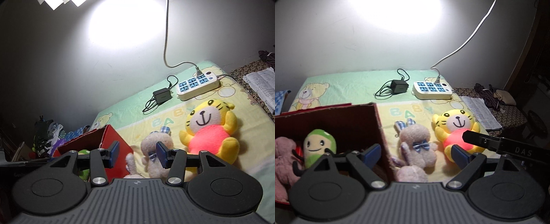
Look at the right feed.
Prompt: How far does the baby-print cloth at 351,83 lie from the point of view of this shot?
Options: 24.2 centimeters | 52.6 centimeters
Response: 52.6 centimeters

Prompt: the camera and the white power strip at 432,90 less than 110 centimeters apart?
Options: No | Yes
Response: Yes

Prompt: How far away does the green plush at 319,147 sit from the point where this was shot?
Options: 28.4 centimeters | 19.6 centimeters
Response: 19.6 centimeters

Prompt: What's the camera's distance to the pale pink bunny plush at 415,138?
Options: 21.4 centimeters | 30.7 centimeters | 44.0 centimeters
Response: 30.7 centimeters

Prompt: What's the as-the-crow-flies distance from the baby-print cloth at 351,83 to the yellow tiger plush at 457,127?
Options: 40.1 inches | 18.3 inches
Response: 18.3 inches

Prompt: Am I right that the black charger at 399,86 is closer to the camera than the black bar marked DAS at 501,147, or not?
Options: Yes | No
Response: No

